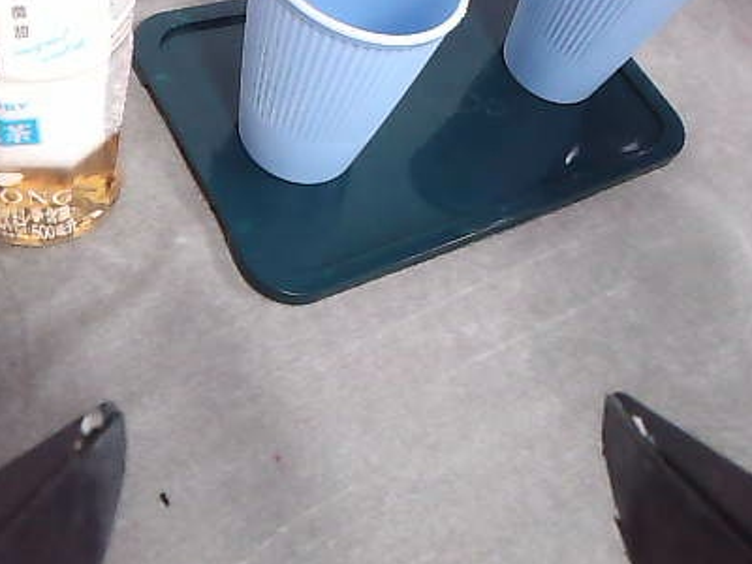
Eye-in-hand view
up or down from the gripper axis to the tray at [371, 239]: down
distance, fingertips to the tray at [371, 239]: 255 millimeters
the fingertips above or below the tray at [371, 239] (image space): below
